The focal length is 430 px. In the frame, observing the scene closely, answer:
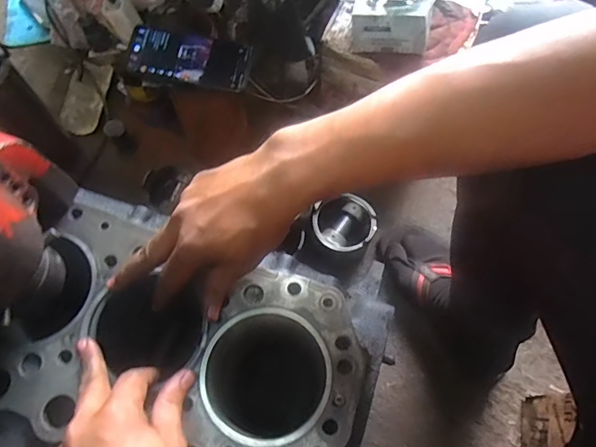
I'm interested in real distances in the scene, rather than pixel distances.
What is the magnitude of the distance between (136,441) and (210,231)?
13.8 cm

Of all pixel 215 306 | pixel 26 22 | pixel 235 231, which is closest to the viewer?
pixel 235 231

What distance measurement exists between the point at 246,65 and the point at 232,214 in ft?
1.20

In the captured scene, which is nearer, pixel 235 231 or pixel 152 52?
pixel 235 231

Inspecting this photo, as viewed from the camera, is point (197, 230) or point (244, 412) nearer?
point (197, 230)

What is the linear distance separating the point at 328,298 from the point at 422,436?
36.3 cm

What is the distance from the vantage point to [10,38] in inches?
35.28

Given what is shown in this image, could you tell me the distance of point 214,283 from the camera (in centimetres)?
34.1

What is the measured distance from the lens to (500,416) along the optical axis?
24.09 inches

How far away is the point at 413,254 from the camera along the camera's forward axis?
2.202 feet

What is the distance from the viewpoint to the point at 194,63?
1.931 feet

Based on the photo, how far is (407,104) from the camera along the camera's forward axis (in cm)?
27.6

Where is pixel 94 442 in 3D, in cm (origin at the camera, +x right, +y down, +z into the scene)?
(-12.0, 12.9, 25.5)

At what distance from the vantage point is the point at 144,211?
40.3 cm

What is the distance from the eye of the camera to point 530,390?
62.3 cm

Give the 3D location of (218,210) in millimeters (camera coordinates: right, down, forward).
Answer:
(-57, -10, 310)

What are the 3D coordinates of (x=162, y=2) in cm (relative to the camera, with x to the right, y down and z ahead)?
(-25.0, -40.7, 79.6)

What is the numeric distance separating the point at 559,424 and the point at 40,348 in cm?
57.2

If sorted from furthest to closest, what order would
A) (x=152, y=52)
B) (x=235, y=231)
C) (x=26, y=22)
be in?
(x=26, y=22) > (x=152, y=52) > (x=235, y=231)

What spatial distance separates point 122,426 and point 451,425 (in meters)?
0.50

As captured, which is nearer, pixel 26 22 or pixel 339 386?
pixel 339 386

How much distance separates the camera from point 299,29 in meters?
0.60

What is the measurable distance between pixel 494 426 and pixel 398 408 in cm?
13.5
